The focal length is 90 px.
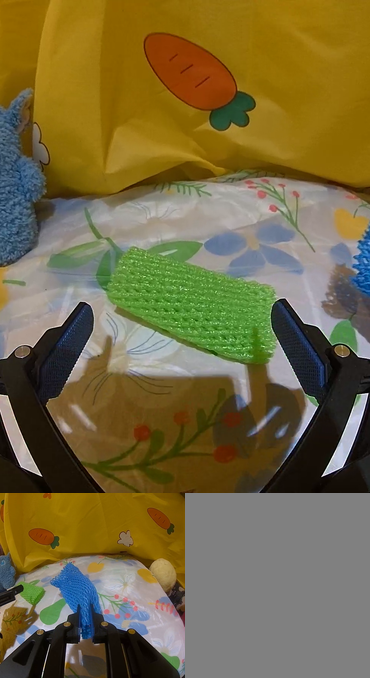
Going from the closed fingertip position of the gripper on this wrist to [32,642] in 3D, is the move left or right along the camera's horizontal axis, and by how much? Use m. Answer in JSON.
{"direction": "left", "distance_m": 0.037}

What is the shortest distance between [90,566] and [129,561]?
0.15m

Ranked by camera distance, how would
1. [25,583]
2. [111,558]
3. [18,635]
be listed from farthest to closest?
[111,558]
[25,583]
[18,635]

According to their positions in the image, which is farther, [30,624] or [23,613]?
[23,613]

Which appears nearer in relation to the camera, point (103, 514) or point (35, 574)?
point (103, 514)

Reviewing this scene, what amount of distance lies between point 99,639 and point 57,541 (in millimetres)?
396

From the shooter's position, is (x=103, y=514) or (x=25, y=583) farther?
(x=25, y=583)

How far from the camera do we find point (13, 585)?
298 millimetres

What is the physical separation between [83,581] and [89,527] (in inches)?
7.87

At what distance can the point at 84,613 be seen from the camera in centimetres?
11.8

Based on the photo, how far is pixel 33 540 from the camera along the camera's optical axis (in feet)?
1.01

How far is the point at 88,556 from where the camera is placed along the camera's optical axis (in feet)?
1.16

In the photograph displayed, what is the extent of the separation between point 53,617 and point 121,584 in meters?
0.19

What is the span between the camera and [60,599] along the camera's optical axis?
8.77 inches

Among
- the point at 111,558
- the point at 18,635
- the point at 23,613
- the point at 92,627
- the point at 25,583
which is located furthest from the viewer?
the point at 111,558

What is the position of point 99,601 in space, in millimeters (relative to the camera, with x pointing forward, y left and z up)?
(203, -17, -38)

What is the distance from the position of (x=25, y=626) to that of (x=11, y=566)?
35.0cm

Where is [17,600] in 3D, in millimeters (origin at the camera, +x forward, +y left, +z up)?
(227, 266, -55)

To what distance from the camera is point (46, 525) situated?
279 mm

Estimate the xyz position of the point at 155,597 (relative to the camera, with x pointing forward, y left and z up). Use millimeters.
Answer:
(187, -167, -31)

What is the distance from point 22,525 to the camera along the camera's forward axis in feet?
0.73

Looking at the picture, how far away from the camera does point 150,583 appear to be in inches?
8.77

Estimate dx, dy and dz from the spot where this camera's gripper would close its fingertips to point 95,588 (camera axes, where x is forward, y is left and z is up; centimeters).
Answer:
(3.4, -1.5, 3.1)

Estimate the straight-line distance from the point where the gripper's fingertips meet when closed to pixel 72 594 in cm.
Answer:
3.9

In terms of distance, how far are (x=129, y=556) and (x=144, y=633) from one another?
0.31 meters

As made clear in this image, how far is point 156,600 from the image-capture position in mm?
180

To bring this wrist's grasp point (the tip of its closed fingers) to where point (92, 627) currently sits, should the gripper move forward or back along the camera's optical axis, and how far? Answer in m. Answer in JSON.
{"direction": "back", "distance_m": 0.052}
